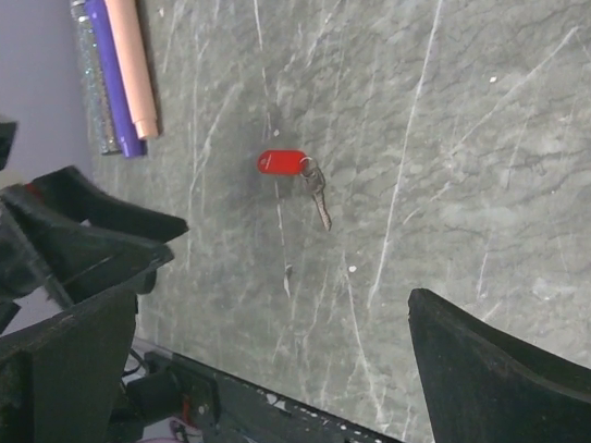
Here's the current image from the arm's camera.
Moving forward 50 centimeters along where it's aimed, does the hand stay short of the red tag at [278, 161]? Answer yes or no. no
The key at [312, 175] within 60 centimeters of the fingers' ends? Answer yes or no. yes
